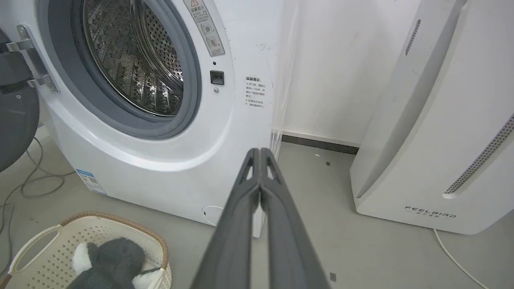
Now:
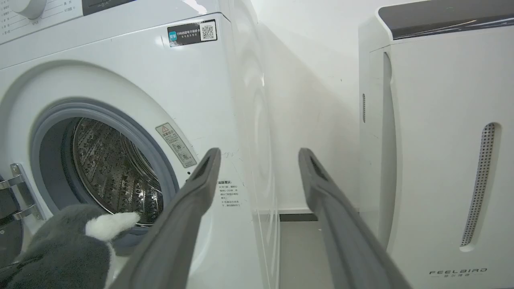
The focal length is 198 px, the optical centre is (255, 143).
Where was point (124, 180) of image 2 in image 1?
[135, 70]
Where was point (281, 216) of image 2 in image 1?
[283, 136]
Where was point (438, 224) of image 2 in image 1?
[434, 170]
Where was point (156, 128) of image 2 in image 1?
[184, 1]
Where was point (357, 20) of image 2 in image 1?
out of view
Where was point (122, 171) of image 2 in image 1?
[132, 60]
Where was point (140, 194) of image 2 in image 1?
[151, 88]
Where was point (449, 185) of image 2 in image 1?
[465, 137]
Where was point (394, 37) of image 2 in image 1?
out of view
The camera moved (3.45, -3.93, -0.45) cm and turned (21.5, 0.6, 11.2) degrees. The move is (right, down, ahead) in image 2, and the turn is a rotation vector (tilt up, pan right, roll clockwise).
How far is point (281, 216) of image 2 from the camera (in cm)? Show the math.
In image 1: (283, 136)
Lens distortion: small
Corrected for the turn = (283, 136) rotated by (-21.5, -0.6, -11.2) degrees = (288, 207)
Disparity in y = 207 - 216 = -9 px, too small to triangulate
Estimated depth ~ 90.4 cm
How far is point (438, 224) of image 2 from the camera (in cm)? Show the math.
In image 1: (434, 170)
Lens distortion: too large to triangulate
Estimated depth ~ 44.8 cm
